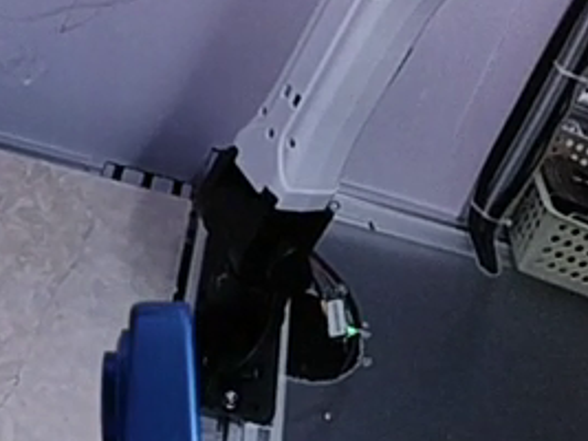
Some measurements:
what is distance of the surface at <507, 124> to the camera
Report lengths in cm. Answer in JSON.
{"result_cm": 75.5}
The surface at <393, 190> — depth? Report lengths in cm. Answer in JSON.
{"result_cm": 80.7}
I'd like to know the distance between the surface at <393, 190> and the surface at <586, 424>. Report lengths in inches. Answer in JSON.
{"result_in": 12.1}
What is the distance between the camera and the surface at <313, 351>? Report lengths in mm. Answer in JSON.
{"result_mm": 622}
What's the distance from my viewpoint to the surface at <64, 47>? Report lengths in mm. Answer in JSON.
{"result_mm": 709}
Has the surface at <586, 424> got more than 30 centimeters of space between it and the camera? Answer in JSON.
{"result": true}
